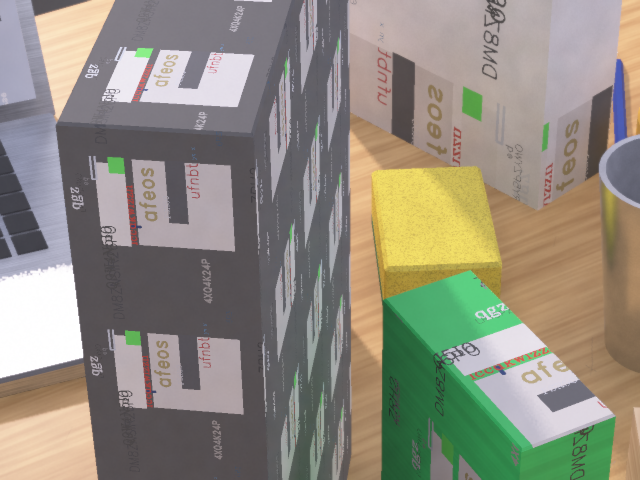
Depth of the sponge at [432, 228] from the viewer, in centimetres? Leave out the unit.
87.8

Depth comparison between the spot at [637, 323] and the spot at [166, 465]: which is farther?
spot at [637, 323]

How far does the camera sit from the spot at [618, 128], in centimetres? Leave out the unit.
100.0

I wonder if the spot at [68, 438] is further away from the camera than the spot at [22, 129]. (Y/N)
N

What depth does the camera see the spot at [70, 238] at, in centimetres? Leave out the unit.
48.3

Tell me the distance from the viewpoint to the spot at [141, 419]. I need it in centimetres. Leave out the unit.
51.9

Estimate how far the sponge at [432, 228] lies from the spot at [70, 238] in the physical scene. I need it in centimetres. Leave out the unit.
41.4

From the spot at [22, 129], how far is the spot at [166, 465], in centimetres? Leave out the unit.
50.2

